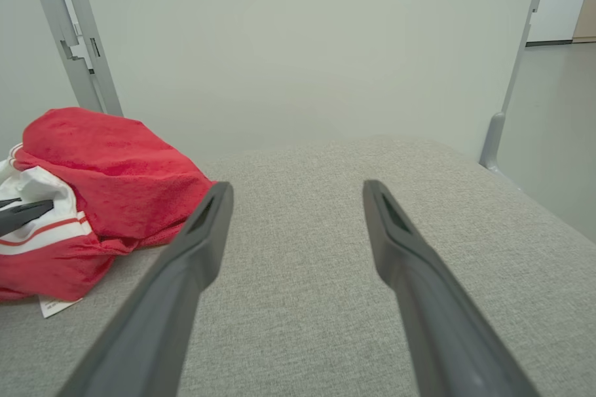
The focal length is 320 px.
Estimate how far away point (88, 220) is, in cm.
24.4
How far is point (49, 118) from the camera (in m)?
0.267
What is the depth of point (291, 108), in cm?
75.9
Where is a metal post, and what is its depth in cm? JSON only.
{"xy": [69, 28], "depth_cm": 60.2}
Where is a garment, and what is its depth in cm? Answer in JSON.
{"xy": [109, 172], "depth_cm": 25.7}
